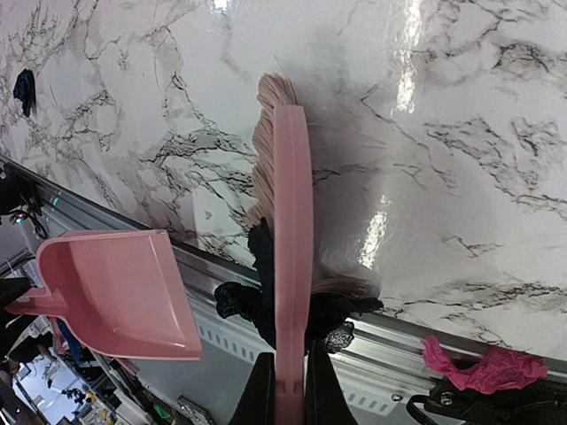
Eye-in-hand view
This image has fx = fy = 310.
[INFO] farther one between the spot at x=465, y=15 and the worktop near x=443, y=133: the worktop near x=443, y=133
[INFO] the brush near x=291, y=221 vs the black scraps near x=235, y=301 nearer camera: the brush
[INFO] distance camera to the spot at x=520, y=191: 11.2 cm
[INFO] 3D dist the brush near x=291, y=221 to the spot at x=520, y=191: 11.6 cm
